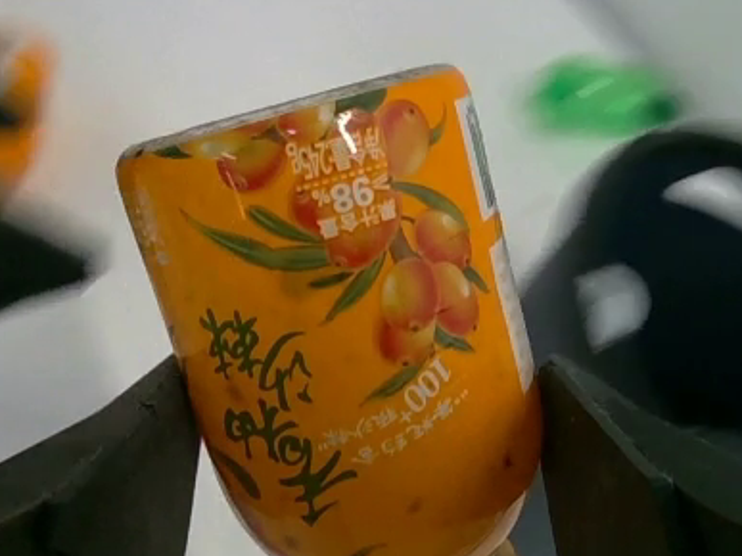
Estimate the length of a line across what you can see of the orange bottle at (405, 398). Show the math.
Real size ≈ 5.6 cm
Endpoints: (210, 453), (531, 363)
Apparent size = √((531 − 210)² + (453 − 363)²) = 333 px
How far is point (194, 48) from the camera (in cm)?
60.3
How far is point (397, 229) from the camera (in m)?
0.11
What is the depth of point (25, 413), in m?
0.42
